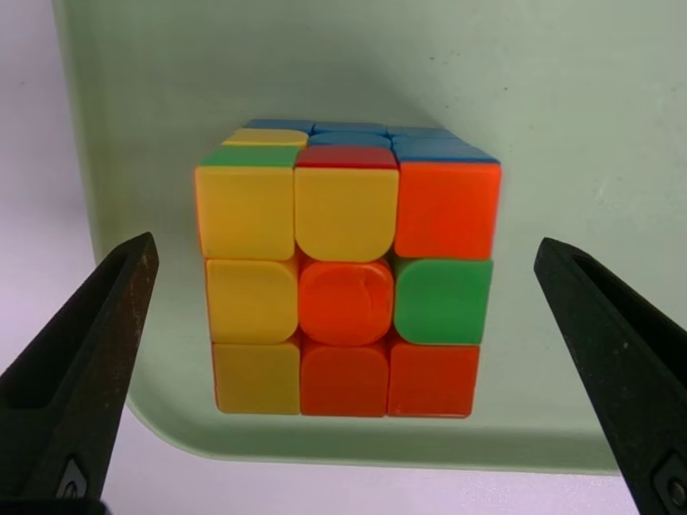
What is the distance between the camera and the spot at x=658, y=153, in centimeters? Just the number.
14.9
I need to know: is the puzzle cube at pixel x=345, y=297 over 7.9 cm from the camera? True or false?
True
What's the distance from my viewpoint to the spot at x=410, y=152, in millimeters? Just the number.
98
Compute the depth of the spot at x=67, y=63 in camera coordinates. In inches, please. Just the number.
5.3
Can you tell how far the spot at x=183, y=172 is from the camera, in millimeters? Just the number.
147
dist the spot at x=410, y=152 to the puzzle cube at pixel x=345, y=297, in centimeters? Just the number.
3.0
